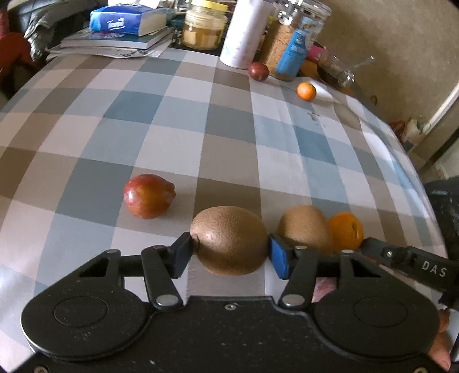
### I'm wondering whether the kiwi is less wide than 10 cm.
Yes.

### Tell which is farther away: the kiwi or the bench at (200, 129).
bench

